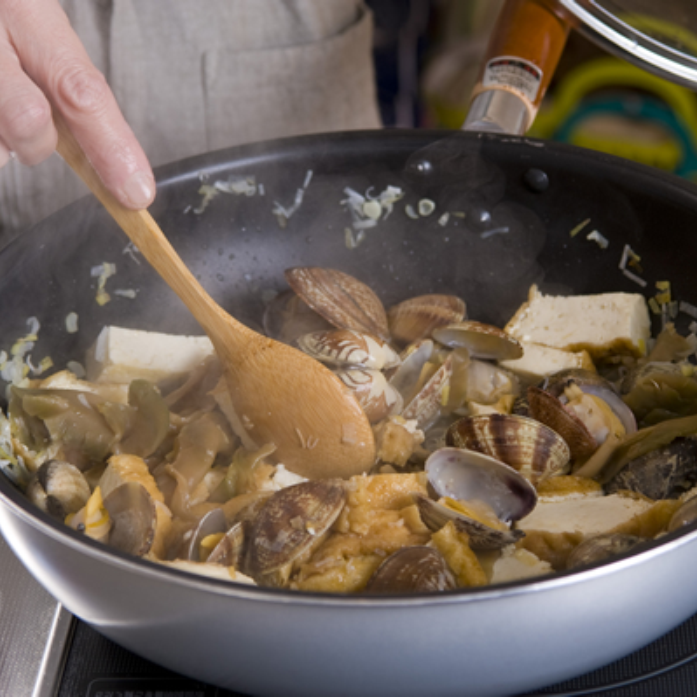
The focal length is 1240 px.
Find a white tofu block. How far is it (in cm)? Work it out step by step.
Location: (584, 324)
Edge pixels: (510, 320), (650, 327)
Size in pixels = √((650 − 510)² + (327 − 320)²) = 140 px
Physical size ≈ 4.9 cm
Depth = focal length × physical size ÷ size in pixels = 1240 × 4.9 ÷ 140 = 43.4 cm
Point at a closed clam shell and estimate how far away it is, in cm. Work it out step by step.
Location: (512, 442)
Edge pixels: (451, 425), (570, 458)
Size in pixels = √((570 − 451)² + (458 − 425)²) = 123 px
Physical size ≈ 3.8 cm
Depth = focal length × physical size ÷ size in pixels = 1240 × 3.8 ÷ 123 = 38.3 cm
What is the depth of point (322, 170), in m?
0.445
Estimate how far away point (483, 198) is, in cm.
44.9
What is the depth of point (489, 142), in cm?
43.0
